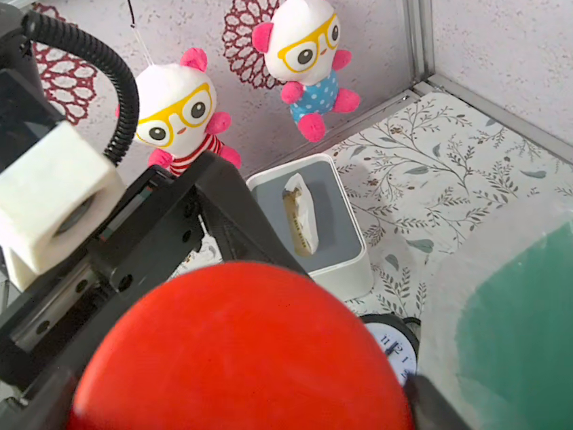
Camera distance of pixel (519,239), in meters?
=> roughly 0.233 meters
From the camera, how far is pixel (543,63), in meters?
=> roughly 0.603 meters
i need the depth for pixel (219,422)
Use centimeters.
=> roughly 7.8 centimeters
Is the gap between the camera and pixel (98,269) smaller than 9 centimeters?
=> no
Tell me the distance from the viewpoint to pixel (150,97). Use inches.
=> roughly 21.3 inches
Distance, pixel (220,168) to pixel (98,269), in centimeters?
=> roughly 6.3 centimeters
